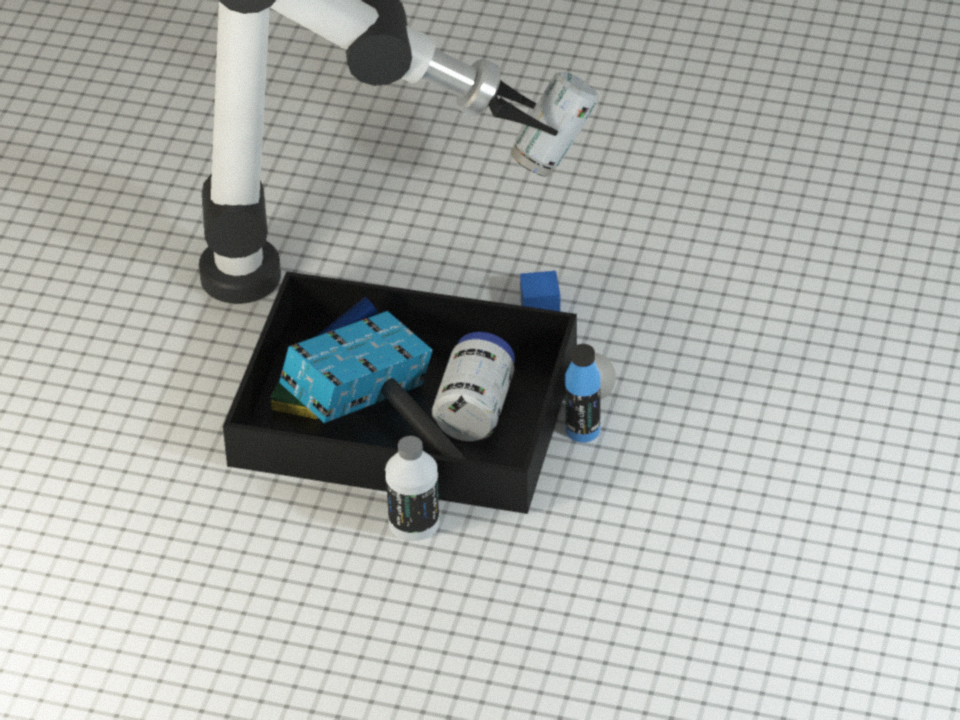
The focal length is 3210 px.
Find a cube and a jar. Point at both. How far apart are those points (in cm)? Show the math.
Cube: pixel (540, 290), depth ≈ 432.2 cm
Jar: pixel (560, 115), depth ≈ 425.2 cm
Difference across the image ≈ 23.2 cm
Depth difference = 432.2 - 425.2 = 7.0 cm
Straight-line distance = sqrt(difference across the image^2 + depth difference^2) = sqrt(23.2^2 + 7.0^2) = 24.2 cm
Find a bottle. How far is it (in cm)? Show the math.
Position in the image: (412, 492)
Edge pixels: (387, 489), (437, 487)
Apparent size = sqrt((437 - 387)^2 + (489 - 487)^2) = 50 px
Physical size ≈ 6.2 cm
Depth = focal length * physical size / apparent size = 3210 * 6.2 / 50 = 398.0 cm
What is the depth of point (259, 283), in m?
4.369
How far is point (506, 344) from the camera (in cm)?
421.6
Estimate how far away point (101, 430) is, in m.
4.218
